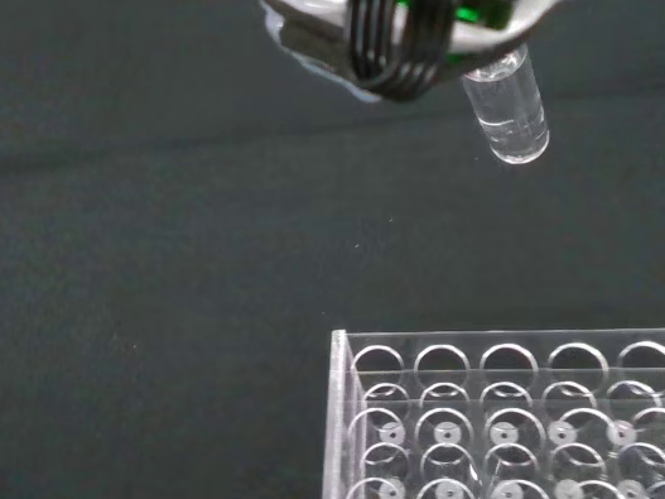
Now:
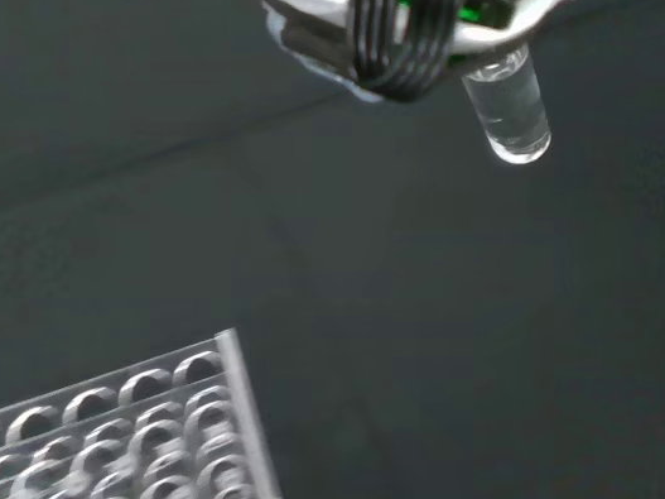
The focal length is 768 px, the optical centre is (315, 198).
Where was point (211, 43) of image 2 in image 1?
out of view
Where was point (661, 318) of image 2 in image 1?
out of view
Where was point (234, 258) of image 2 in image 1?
out of view
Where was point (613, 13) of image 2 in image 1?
out of view
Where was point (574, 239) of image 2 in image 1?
out of view
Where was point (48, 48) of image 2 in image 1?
out of view
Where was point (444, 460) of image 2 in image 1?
out of view
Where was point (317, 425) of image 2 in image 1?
out of view
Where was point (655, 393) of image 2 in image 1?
out of view
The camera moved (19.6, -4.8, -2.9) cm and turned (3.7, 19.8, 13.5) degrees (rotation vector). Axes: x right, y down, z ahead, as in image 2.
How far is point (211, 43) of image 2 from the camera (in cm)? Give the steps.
Match in image 1: out of view, so can't triangulate
Depth: about 58.9 cm
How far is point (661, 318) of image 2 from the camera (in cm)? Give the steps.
Match in image 1: out of view, so can't triangulate
Depth: about 43.4 cm
